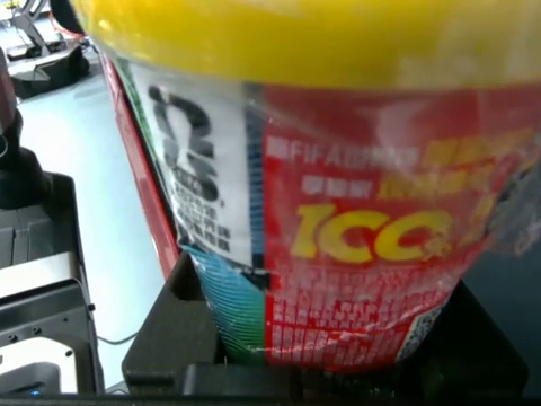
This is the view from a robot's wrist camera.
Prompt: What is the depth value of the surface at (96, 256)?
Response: 5.0 ft from the camera.

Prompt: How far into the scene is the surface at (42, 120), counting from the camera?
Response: Maybe 7.8 ft.

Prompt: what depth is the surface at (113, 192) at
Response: 5.9 ft from the camera.

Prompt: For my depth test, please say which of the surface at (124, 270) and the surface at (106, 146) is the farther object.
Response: The surface at (106, 146) is the more distant one.

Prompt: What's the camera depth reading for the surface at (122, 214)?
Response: That's 5.5 ft.

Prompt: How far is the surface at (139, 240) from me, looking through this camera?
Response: 5.1 ft.

